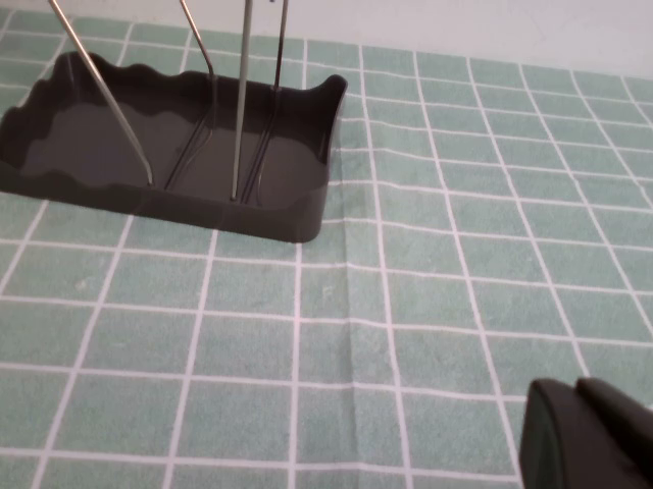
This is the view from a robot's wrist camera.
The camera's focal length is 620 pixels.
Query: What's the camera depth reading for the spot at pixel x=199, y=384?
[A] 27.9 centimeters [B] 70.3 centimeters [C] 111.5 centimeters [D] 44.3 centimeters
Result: A
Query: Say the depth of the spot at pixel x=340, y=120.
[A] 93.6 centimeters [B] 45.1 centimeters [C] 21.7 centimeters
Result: B
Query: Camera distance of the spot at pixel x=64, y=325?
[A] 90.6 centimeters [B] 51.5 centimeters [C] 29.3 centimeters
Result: C
